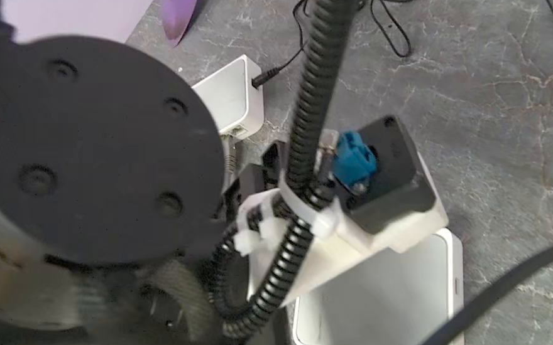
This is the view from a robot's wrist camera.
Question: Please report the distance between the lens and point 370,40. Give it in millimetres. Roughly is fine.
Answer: 343 millimeters

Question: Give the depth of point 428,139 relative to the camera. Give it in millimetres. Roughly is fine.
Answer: 282 millimeters

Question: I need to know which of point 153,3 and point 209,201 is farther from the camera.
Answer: point 153,3

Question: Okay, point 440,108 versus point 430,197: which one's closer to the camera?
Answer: point 430,197

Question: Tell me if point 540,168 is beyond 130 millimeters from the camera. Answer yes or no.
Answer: yes

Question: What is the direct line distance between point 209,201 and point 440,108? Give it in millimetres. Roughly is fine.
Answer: 225 millimeters

